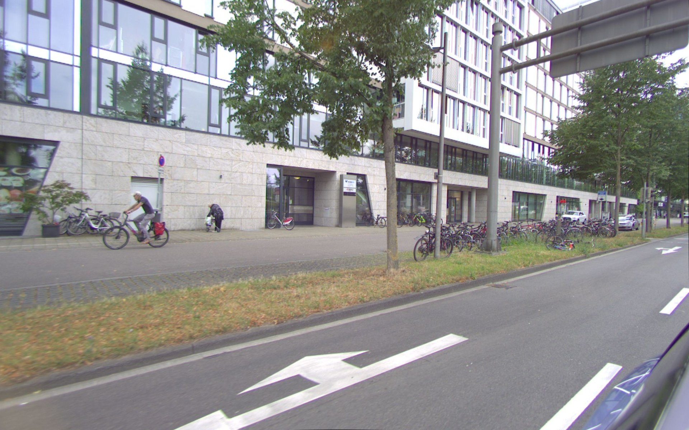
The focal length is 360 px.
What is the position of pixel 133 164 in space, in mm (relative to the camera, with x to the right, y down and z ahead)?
(-9347, -2034, 16110)

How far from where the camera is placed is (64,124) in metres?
14.5

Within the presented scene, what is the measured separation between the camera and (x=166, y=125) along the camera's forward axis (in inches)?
675

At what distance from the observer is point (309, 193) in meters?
26.2

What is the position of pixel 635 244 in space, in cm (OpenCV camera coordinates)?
(1421, 154, 1712)

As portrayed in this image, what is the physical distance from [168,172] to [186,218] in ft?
7.35

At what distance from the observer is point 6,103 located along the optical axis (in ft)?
44.3

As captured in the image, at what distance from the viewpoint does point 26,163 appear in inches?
550

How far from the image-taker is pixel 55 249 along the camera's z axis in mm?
11076

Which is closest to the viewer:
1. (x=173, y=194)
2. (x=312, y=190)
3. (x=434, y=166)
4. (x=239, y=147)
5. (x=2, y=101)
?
(x=2, y=101)

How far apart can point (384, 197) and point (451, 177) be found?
921cm

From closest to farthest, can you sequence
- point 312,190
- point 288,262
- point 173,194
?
point 288,262
point 173,194
point 312,190

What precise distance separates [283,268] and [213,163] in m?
11.3

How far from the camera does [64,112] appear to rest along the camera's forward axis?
1449cm

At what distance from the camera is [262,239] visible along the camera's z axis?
15.4 metres

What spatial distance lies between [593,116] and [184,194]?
2282 cm

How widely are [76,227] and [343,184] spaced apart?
1422 centimetres

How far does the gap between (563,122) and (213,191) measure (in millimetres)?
20469

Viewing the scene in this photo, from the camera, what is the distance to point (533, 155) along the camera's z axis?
146 feet

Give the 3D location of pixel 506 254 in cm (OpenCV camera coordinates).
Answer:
(507, 129, 1084)

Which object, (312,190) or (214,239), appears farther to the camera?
(312,190)

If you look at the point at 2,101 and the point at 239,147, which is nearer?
the point at 2,101

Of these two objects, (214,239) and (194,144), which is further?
(194,144)
